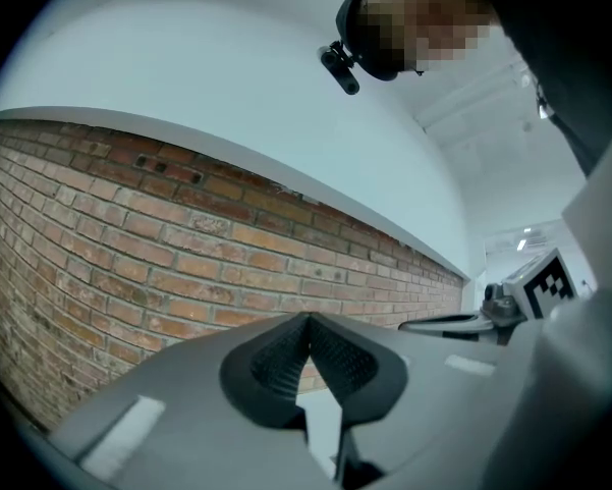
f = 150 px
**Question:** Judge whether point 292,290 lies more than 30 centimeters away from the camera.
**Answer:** Yes.

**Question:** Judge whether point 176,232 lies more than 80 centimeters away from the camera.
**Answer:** No.

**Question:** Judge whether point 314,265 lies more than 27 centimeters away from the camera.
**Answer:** Yes.

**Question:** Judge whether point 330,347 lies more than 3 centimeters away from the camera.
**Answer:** Yes.

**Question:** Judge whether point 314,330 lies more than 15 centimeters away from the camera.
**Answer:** No.

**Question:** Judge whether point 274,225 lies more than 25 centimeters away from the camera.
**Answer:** Yes.

